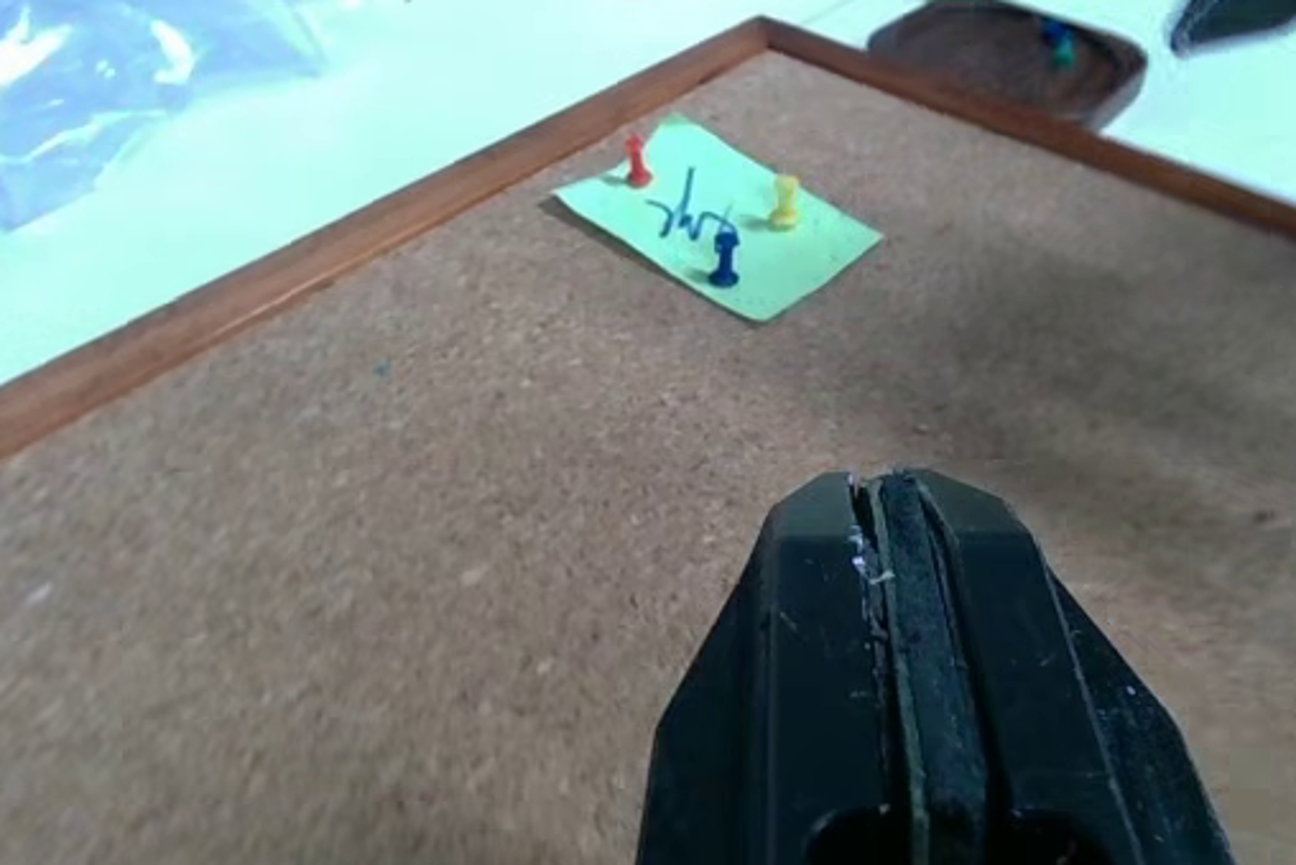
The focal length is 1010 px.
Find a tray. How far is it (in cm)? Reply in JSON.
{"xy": [1008, 57], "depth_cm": 37.3}
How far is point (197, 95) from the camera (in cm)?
32.1
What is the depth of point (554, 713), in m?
0.165
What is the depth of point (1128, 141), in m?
0.344
